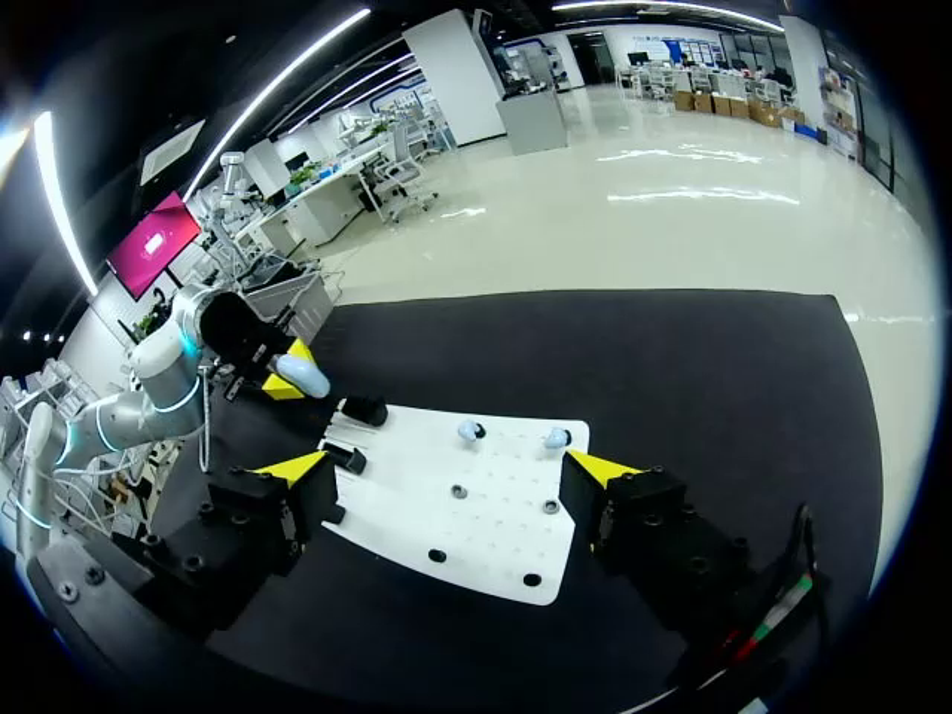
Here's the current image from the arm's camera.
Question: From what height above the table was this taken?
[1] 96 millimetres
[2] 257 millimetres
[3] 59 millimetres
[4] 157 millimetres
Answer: 2

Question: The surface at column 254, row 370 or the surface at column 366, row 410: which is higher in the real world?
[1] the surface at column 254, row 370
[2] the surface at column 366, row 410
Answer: 1

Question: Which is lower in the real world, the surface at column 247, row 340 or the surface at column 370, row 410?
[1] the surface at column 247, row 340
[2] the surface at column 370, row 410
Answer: 2

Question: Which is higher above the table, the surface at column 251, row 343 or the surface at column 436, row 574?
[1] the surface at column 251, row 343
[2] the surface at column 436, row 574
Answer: 1

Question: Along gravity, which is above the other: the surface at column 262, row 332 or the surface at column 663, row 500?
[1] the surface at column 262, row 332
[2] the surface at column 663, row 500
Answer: 2

